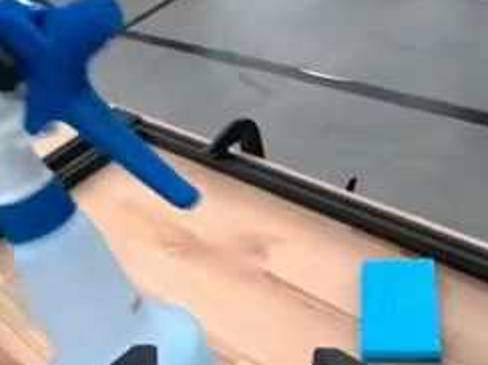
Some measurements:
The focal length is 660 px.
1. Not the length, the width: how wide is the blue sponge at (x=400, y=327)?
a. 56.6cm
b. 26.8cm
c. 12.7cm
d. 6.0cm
d
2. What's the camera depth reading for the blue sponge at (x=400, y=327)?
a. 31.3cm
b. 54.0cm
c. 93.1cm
b
